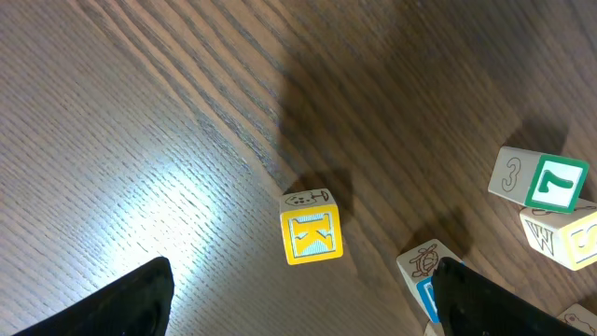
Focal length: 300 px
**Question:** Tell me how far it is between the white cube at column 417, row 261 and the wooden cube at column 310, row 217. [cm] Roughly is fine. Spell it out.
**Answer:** eight centimetres

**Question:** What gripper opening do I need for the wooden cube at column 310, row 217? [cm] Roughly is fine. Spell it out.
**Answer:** three centimetres

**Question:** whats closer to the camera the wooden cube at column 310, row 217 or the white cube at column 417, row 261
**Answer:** the wooden cube

